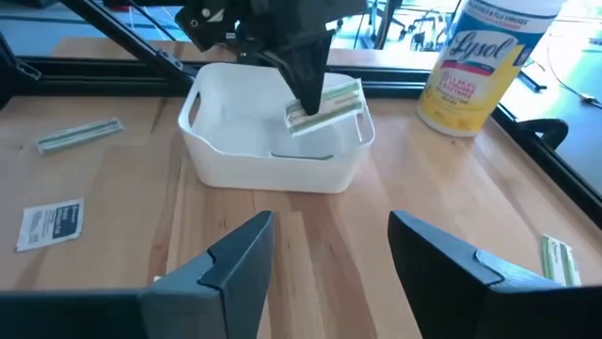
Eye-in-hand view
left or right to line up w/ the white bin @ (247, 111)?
left
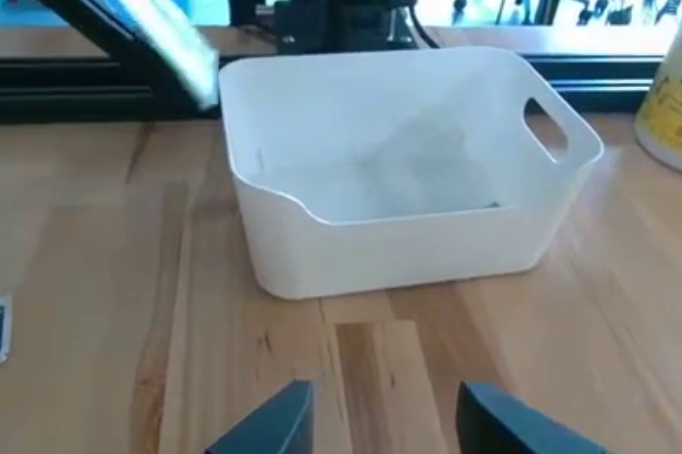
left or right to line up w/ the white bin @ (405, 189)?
right
